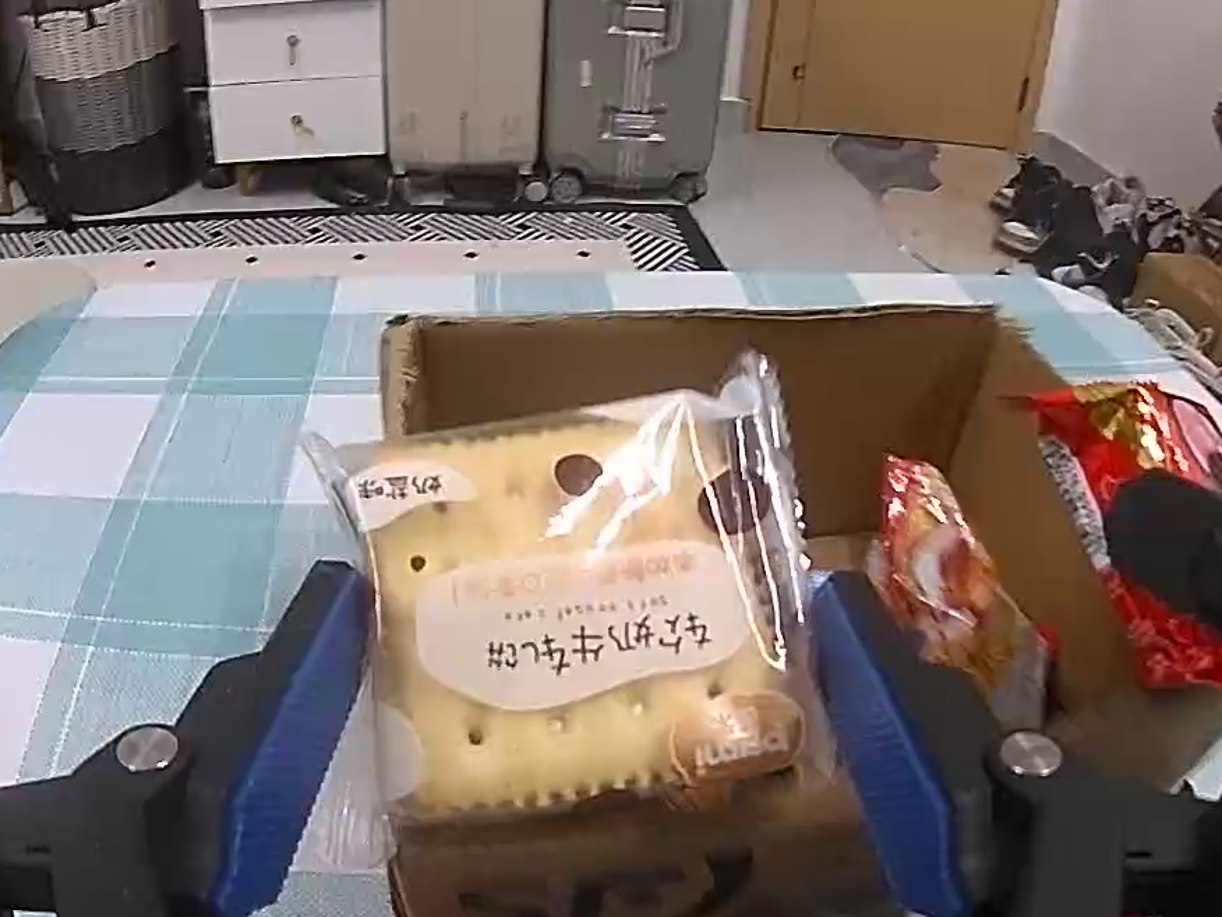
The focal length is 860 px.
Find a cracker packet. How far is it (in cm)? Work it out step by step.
Location: (586, 588)
Edge pixels: (376, 641), (804, 562)
Span in the image = sqrt((804 - 376)**2 + (641 - 562)**2) = 435 px
Real span ~ 6.0 cm
Distance from the camera = focal length * real span / span in the image = 860 * 6.0 / 435 = 11.9 cm
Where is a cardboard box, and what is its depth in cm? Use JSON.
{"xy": [625, 889], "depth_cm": 14.0}
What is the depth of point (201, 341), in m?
0.460
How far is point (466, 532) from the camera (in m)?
0.118
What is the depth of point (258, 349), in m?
0.459
